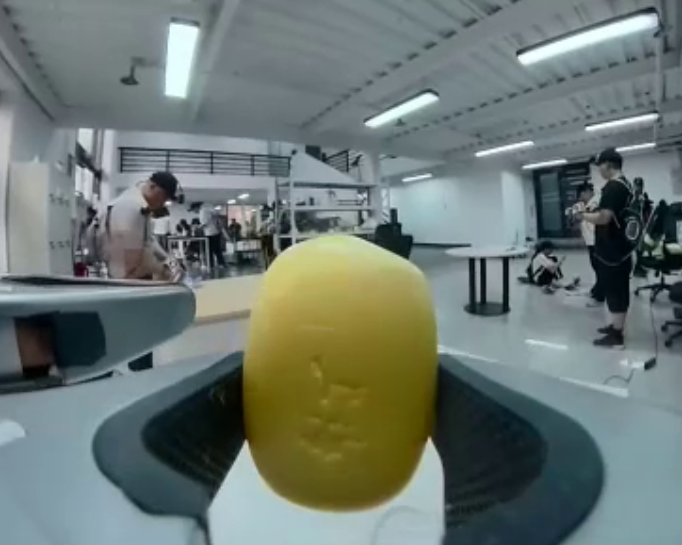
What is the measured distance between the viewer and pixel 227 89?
259.4 centimetres

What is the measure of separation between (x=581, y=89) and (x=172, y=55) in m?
4.092

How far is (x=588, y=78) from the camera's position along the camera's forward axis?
2065 mm

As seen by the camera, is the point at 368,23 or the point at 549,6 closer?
the point at 549,6

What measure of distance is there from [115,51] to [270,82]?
1543 mm

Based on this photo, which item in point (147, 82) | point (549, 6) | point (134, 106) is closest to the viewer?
point (549, 6)

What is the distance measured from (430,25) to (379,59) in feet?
2.142

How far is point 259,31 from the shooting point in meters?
1.674

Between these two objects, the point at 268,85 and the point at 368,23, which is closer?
the point at 368,23

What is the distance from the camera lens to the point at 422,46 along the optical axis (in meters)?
1.960

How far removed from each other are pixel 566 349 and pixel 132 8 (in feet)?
13.288

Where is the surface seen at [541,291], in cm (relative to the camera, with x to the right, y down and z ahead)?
(255.4, 32.4, 321.4)

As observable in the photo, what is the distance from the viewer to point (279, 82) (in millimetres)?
2549

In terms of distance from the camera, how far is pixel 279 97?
2921 millimetres

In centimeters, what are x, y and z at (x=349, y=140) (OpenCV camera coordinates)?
(12.3, -199.2, 397.9)

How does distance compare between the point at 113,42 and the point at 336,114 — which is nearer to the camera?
the point at 113,42

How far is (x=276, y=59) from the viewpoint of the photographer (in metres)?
2.116

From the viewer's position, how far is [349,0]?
1402 mm

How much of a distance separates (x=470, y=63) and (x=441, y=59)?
0.548 metres

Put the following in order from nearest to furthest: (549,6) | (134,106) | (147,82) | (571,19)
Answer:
(549,6), (571,19), (147,82), (134,106)

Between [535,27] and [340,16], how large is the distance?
167.6cm

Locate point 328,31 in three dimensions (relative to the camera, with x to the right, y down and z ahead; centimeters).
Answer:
(-11.2, -189.3, 174.7)

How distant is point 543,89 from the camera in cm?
252.3
